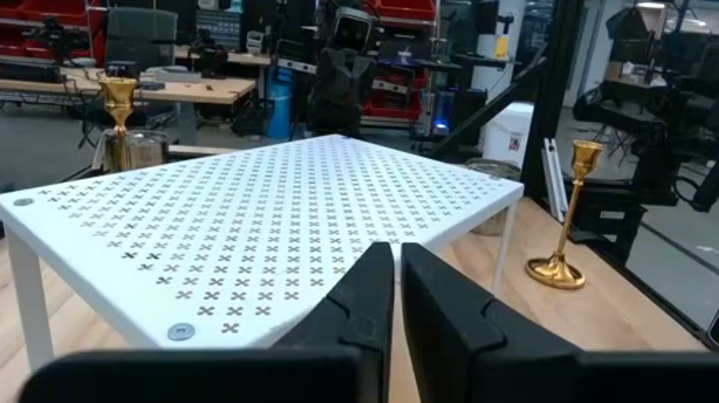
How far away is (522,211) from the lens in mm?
715

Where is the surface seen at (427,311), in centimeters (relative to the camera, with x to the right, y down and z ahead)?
(1.2, 2.0, 8.0)

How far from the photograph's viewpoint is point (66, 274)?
20.4 centimetres

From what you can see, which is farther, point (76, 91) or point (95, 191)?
point (76, 91)

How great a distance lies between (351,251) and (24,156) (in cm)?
353.3

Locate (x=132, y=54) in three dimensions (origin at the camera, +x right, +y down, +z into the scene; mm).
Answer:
(-1240, -806, 2383)

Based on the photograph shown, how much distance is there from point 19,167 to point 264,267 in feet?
10.79

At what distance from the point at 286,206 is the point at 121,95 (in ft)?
1.07

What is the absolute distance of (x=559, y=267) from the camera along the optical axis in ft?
1.68

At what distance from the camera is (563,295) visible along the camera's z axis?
485 millimetres

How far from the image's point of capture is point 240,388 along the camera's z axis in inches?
1.40

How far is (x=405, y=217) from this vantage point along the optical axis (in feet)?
0.95

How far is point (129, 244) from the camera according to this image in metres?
0.22

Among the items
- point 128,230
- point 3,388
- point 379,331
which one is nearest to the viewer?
point 379,331

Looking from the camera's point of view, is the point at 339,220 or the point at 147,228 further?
the point at 339,220

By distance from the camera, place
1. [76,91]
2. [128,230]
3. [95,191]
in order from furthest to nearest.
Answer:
[76,91], [95,191], [128,230]

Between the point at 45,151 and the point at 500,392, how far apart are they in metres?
3.81

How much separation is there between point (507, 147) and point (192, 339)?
72.5cm

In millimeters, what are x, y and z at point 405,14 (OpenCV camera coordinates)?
(343, -1404, 3284)

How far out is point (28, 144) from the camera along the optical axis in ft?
10.51

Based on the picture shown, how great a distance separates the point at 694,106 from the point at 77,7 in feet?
12.02

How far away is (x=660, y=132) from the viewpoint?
620 mm

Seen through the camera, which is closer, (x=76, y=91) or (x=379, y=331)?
(x=379, y=331)
